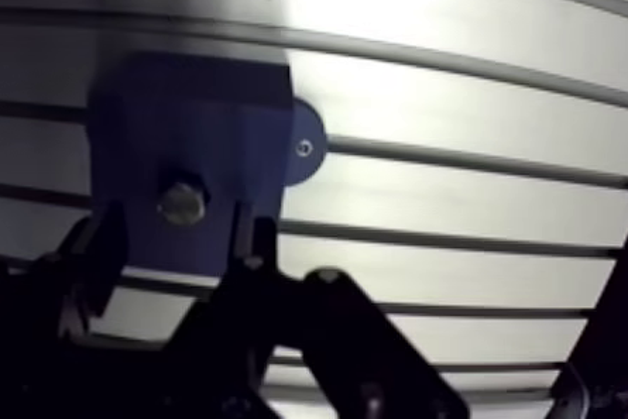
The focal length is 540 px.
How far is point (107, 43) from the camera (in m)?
0.25
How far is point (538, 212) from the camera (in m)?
0.29
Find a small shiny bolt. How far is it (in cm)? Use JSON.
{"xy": [179, 208], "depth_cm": 19.4}
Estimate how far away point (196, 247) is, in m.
0.21
